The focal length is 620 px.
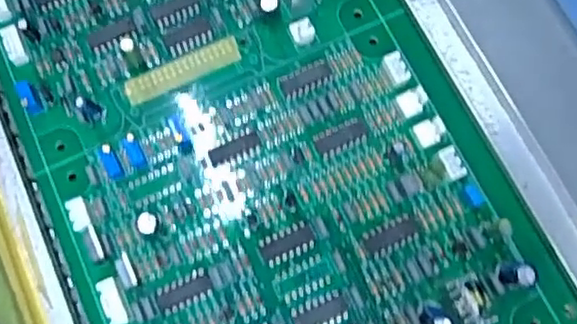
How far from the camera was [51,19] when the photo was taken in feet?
0.747

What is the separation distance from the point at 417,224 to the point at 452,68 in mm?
57

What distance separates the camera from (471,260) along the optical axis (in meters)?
0.213

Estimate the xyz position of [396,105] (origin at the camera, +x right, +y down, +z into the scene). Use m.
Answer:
(0.038, -0.020, 0.224)

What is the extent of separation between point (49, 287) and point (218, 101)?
86 mm

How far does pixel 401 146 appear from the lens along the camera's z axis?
22.1 cm

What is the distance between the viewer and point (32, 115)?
0.722 feet

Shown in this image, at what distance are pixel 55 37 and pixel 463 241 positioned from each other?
6.46 inches

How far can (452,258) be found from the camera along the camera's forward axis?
212mm

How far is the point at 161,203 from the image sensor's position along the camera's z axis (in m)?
0.215

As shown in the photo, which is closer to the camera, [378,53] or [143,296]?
[143,296]

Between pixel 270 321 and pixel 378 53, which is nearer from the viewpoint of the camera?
pixel 270 321

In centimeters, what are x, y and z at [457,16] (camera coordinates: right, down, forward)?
(6.0, -5.2, 22.2)

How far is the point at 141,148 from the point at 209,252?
0.146ft

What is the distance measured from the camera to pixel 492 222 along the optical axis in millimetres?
217

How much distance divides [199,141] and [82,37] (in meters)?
0.061

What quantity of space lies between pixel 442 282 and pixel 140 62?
0.433ft

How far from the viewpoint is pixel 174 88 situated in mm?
224

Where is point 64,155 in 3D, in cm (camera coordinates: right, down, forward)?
(-8.1, -0.2, 21.8)

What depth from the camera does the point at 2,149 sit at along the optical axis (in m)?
0.212
